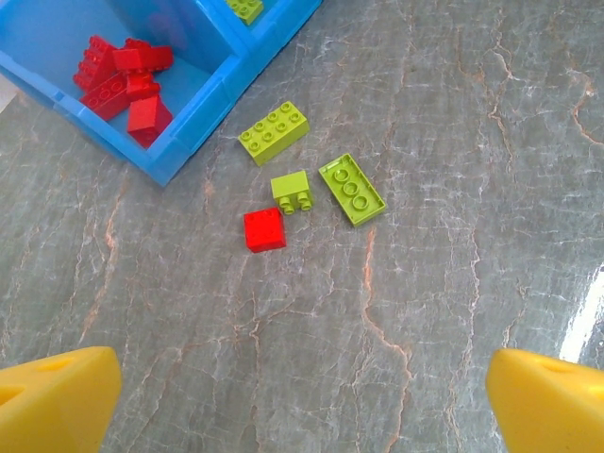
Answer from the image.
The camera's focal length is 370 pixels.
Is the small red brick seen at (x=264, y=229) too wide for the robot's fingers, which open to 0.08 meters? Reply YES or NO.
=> NO
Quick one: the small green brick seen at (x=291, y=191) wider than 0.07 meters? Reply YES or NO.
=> NO
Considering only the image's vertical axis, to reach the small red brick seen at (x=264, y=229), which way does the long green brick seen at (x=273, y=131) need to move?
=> down
